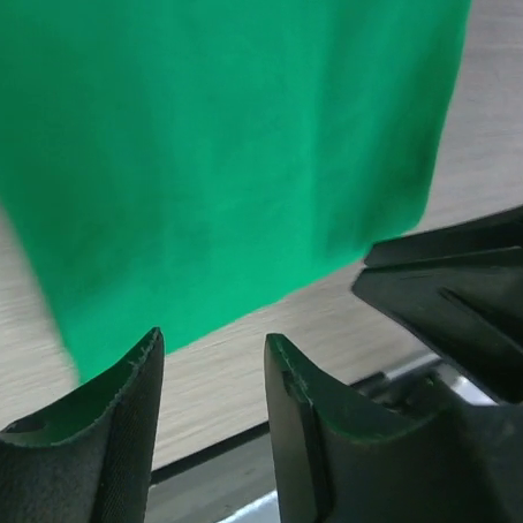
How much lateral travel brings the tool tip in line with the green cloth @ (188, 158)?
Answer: 12 mm to the left or so.
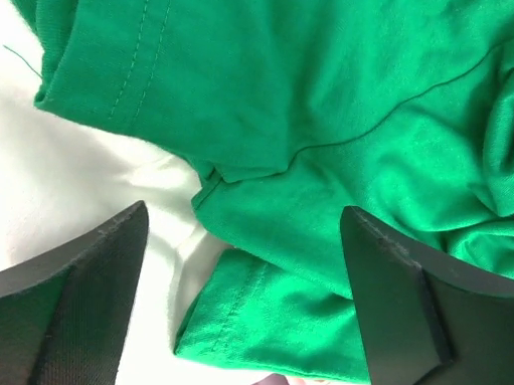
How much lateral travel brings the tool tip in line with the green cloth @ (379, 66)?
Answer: 48 mm to the right or so.
